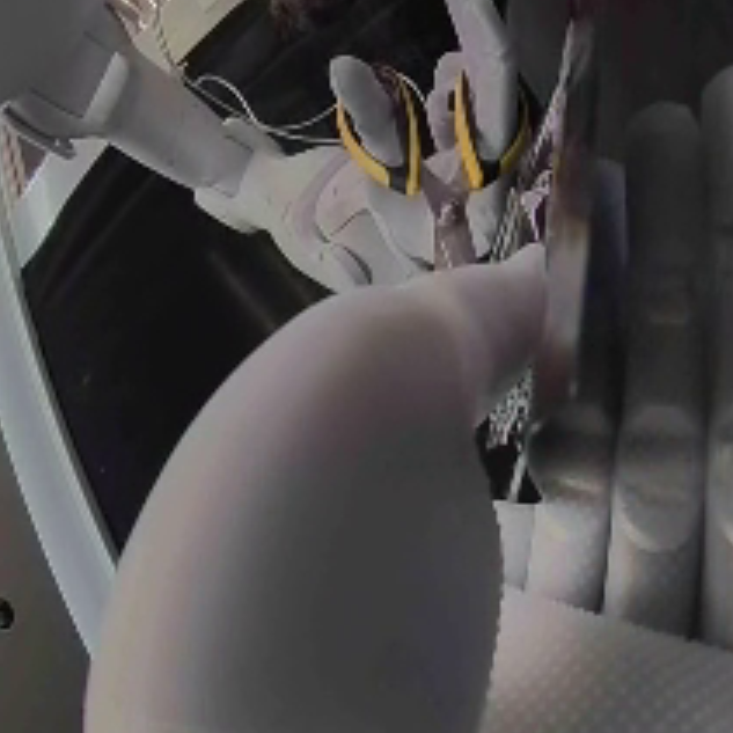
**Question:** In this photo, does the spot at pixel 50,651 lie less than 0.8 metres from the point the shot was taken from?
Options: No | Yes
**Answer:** No

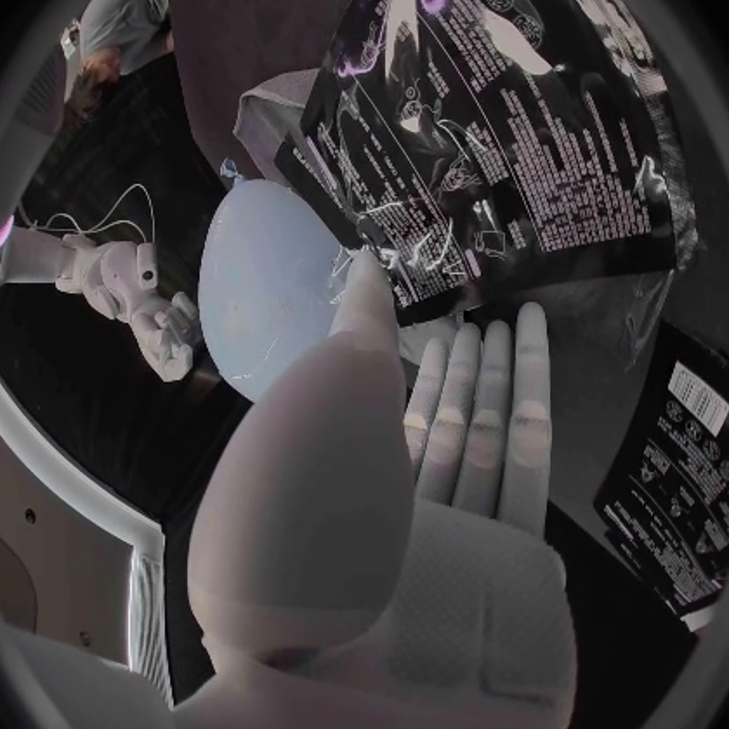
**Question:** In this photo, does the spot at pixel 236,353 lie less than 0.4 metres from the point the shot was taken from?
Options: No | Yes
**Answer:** Yes

